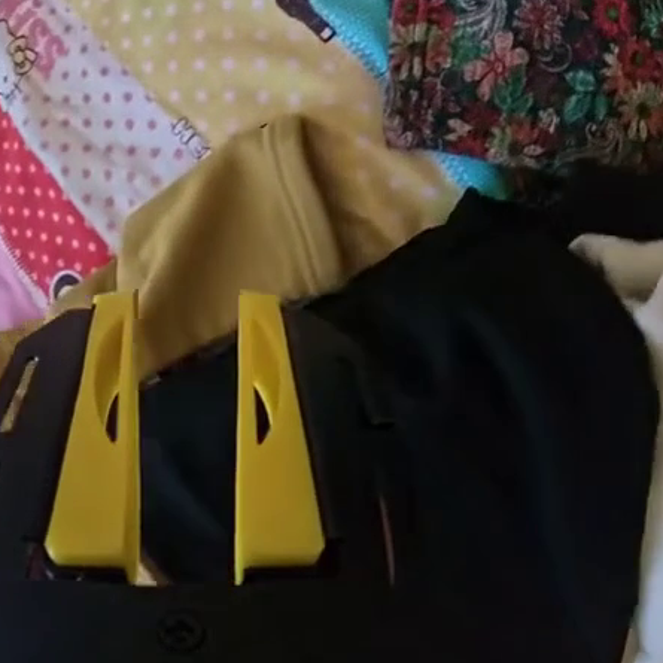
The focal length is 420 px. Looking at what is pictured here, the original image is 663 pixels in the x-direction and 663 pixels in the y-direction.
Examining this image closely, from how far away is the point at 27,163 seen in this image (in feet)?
0.81

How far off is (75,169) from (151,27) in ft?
0.38

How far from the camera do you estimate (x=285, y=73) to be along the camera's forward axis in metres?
0.20

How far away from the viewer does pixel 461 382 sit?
0.17 meters

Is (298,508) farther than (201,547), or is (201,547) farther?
(201,547)

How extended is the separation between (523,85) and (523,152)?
31 millimetres

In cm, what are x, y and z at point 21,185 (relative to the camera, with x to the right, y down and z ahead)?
(-24.0, -12.0, 25.5)

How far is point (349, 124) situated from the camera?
210 millimetres

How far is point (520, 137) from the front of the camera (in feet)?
0.60

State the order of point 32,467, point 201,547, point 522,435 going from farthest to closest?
point 201,547, point 522,435, point 32,467

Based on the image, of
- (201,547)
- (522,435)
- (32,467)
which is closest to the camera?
(32,467)

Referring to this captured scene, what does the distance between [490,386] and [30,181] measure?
334 millimetres

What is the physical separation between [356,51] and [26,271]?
30.9cm

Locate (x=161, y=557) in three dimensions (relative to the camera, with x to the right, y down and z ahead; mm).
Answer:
(-105, 158, 248)

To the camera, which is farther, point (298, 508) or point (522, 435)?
point (522, 435)

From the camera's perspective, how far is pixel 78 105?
0.745ft

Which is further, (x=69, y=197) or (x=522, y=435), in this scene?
(x=69, y=197)

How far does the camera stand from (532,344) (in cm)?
15.2

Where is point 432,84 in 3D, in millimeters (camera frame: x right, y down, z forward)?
(56, -114, 184)

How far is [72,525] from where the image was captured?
5.5 cm

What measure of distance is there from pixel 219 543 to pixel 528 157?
265mm

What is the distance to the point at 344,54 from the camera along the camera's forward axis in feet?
0.65

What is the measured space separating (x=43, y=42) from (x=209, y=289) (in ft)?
0.77
